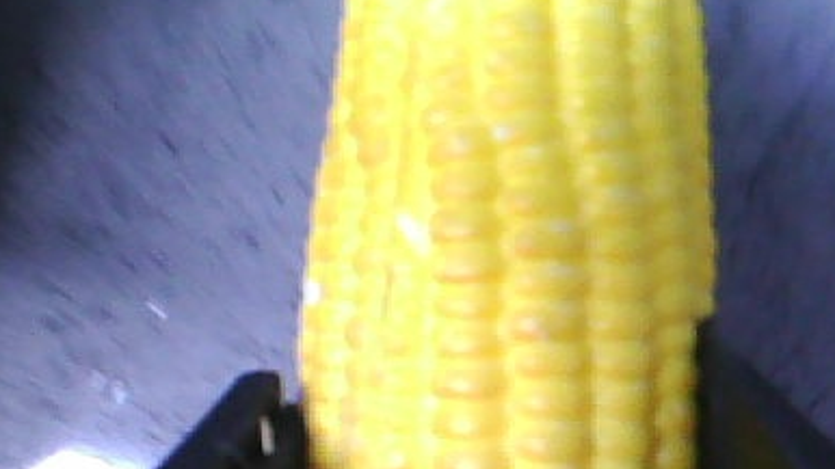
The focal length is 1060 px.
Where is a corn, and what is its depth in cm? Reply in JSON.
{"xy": [507, 286], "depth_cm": 9.5}
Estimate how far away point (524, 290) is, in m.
0.095
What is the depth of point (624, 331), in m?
0.097
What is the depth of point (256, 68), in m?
0.225
